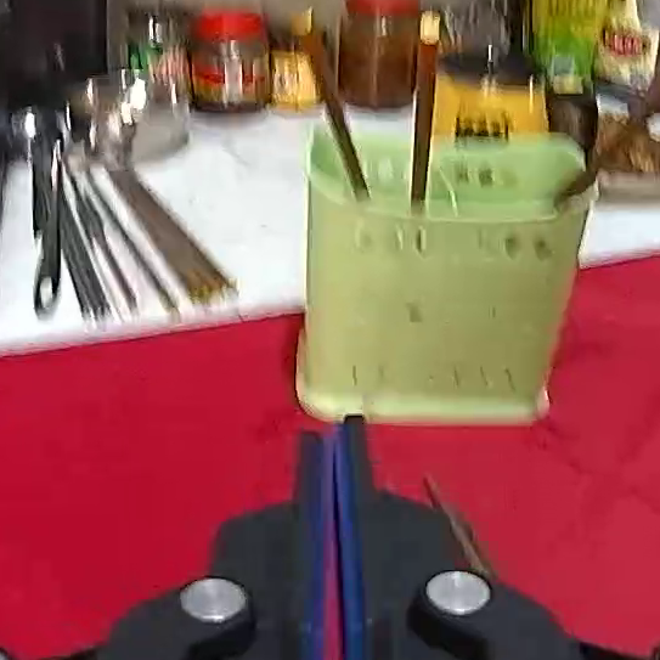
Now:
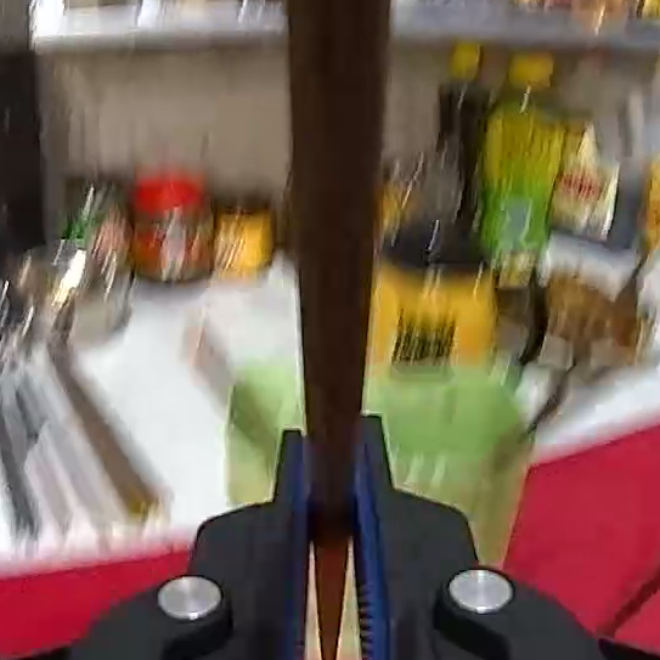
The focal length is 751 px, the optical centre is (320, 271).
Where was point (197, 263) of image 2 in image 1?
[255, 93]
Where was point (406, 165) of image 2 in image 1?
[456, 12]
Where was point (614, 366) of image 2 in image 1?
[658, 191]
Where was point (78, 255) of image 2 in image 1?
[138, 83]
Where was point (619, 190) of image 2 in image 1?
out of view
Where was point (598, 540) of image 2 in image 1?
[645, 336]
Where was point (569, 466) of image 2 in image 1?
[616, 272]
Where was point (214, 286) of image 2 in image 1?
[271, 116]
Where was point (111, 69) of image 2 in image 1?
out of view
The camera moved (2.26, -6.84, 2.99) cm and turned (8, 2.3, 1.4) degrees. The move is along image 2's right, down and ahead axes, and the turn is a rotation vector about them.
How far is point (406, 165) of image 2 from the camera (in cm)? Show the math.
Match in image 1: (456, 12)
Lens distortion: too large to triangulate
Estimated depth ≈ 83.3 cm
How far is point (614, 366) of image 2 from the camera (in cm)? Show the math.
Match in image 1: (658, 191)
Lens distortion: too large to triangulate
Estimated depth ≈ 65.0 cm
